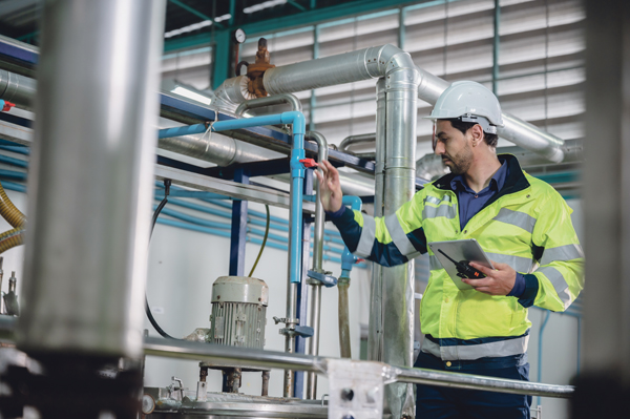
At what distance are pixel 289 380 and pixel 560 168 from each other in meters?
4.58

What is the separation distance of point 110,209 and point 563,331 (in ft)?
24.3

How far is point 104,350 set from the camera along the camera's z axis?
1.69 feet

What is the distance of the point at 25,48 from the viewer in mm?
2701

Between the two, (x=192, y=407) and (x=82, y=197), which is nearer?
(x=82, y=197)

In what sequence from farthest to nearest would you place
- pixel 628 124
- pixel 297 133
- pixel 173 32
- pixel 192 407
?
pixel 173 32 > pixel 297 133 > pixel 192 407 > pixel 628 124

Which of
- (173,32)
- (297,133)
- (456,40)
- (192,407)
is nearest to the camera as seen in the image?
(192,407)

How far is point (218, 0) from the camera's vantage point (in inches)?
328

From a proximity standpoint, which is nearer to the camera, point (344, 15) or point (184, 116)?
point (184, 116)

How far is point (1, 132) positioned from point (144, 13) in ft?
8.30

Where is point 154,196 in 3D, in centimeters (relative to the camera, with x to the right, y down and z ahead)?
(-113, -9, 487)

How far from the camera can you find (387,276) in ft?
10.1

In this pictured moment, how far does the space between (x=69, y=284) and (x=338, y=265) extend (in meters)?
6.18

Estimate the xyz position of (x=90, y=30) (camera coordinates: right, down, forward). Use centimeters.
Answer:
(-17, -14, 53)

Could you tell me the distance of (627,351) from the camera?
1.51ft

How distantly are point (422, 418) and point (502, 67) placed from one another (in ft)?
17.3

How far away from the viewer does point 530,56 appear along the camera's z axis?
6.75m

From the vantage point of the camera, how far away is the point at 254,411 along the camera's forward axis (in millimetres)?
2588

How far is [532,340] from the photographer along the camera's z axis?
7422 millimetres

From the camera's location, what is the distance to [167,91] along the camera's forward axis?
3248 millimetres

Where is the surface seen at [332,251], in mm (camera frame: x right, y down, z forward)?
(160, 387, 6375)

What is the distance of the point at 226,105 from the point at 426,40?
3027mm

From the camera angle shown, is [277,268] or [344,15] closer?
[277,268]
